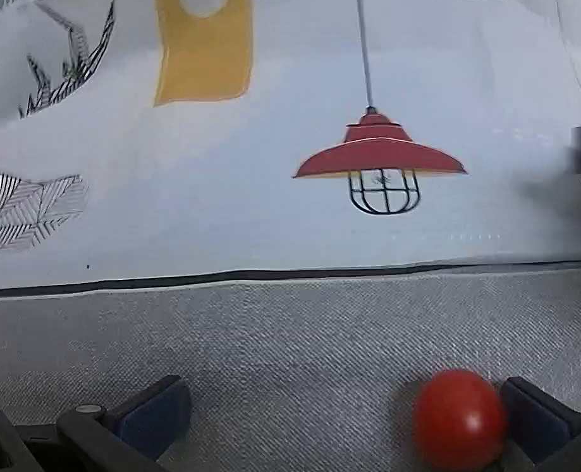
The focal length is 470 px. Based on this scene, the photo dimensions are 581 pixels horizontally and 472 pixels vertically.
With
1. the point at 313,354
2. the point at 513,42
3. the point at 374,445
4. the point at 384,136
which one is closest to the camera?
the point at 374,445

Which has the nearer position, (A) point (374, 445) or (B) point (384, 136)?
(A) point (374, 445)

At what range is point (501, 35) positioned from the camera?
259 millimetres

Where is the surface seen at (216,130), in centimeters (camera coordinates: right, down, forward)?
(-4.1, -5.7, 24.9)

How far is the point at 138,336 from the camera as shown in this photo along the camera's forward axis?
174mm

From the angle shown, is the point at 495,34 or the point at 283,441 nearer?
the point at 283,441

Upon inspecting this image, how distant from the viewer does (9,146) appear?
262 mm

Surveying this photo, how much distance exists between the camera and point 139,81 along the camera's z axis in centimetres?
27.8

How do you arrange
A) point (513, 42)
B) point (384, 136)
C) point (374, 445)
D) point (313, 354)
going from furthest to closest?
point (513, 42), point (384, 136), point (313, 354), point (374, 445)

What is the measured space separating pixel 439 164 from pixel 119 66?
0.685 ft

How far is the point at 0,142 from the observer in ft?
0.867

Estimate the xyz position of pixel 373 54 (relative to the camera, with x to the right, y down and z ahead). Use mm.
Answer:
(47, -110, 266)

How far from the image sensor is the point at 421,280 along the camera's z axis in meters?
0.177

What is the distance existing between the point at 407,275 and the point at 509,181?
0.260ft

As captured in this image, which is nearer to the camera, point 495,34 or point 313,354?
point 313,354

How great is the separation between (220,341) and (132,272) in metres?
0.056

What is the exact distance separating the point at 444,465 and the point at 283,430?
0.173 ft

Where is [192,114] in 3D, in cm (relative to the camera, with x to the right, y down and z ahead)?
(-5.7, -6.9, 26.0)

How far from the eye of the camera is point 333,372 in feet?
0.511

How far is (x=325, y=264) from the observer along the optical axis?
188 mm

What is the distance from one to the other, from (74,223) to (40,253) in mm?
23

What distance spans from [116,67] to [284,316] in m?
0.209

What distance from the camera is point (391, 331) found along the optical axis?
16.4 centimetres
